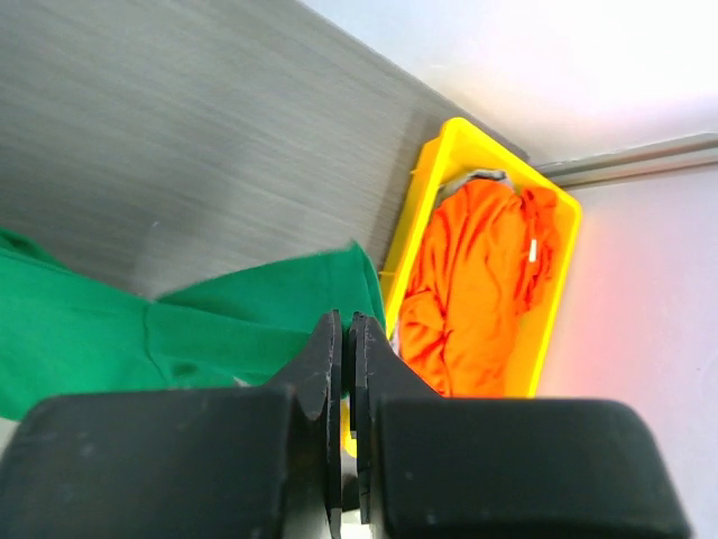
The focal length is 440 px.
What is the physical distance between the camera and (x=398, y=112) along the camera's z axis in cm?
51.6

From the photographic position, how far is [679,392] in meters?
0.432

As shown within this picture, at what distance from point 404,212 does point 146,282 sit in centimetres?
28.1

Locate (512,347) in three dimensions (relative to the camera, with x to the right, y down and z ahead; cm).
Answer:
(19.0, 9.8, 55.0)

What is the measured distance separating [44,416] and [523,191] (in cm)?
57.1

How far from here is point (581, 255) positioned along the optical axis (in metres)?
0.573

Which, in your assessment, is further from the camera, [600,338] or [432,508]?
[600,338]

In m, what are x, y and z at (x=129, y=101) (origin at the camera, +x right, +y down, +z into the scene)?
(-0.202, -0.146, 0.380)

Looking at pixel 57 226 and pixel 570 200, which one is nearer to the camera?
pixel 57 226

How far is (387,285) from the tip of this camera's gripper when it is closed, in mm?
318

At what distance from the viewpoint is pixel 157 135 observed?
39.2cm

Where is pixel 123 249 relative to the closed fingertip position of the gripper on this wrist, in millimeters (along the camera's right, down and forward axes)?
(-204, -35, 232)

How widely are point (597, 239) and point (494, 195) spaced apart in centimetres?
16.6

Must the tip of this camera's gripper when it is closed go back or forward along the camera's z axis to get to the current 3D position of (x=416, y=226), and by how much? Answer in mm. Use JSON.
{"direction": "forward", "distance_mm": 309}

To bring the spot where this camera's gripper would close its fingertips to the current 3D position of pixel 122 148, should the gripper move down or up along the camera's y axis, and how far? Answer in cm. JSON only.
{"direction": "up", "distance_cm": 12.2}

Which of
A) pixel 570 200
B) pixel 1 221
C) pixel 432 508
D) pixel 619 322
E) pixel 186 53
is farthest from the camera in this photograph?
pixel 570 200

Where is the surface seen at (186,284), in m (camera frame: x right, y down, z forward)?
(-0.162, 0.015, 0.407)

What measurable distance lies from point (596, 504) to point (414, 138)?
530 millimetres

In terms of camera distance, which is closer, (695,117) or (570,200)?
(695,117)

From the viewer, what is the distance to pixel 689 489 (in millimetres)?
401

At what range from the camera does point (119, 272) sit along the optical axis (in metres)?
0.381

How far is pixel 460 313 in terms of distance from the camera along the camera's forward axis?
487 millimetres

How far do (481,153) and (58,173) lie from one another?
1.399 feet

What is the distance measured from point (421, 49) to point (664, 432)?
18.36 inches

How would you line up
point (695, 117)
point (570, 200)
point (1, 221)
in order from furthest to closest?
point (570, 200)
point (695, 117)
point (1, 221)

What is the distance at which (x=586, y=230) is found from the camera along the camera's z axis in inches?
22.74

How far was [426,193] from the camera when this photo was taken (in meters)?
0.466
